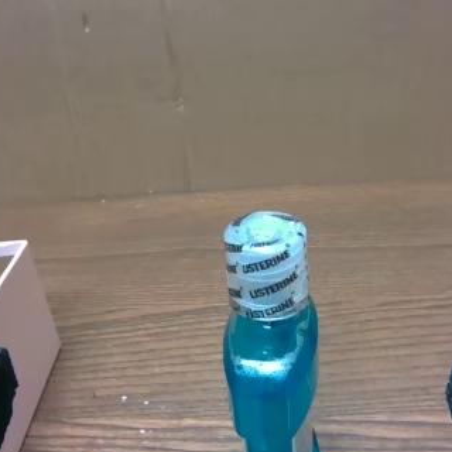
Query: What is the separation between the fingertips and the bottle? Round it.
Result: I'd put it at 8 cm.
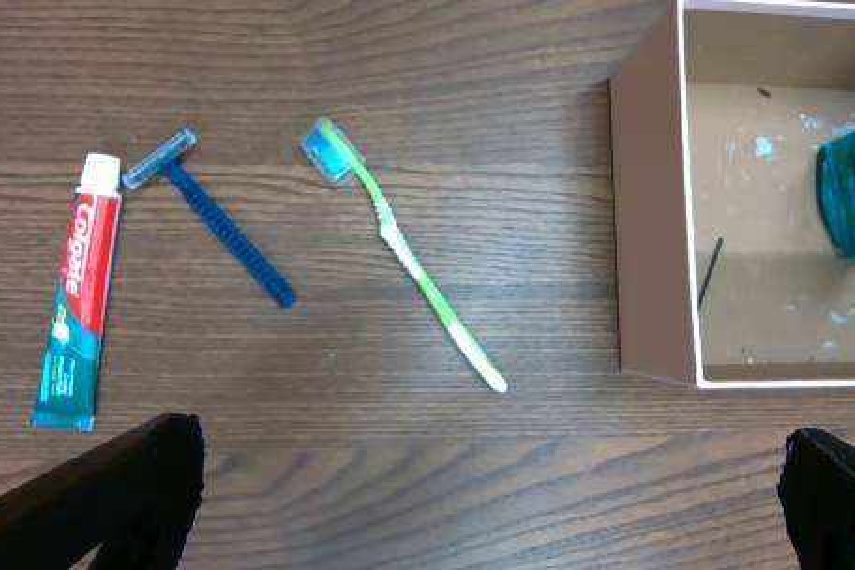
Query: What is the separation between the fingertips and the toothpaste tube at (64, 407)? Round it.
Result: I'd put it at 31 cm.
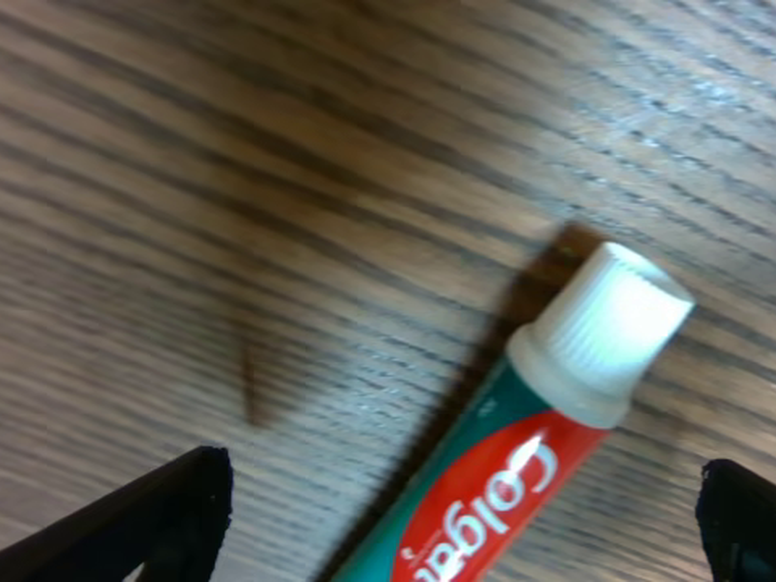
Query: What is the separation between the fingertips and the toothpaste tube? Round it.
Result: I'd put it at 3 cm.
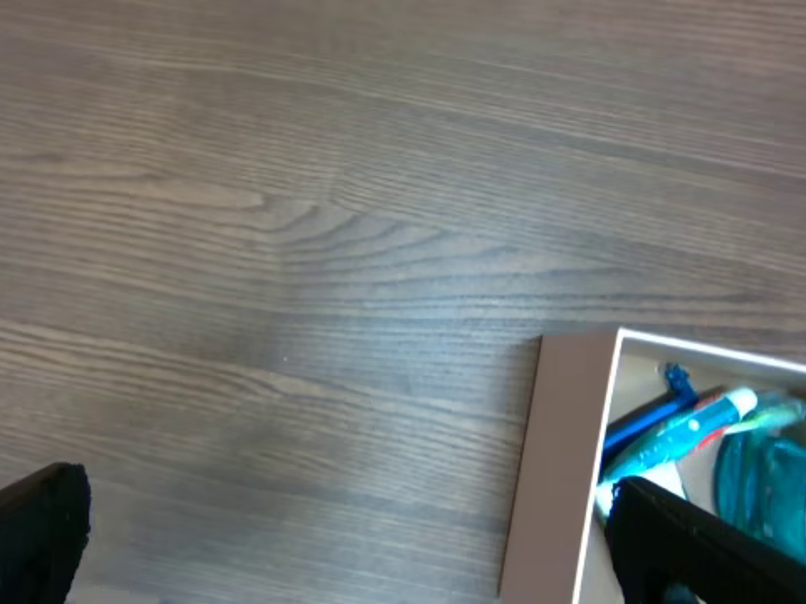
Query: What is the separation between the fingertips and the teal mouthwash bottle? Round it.
Result: I'd put it at 35 cm.
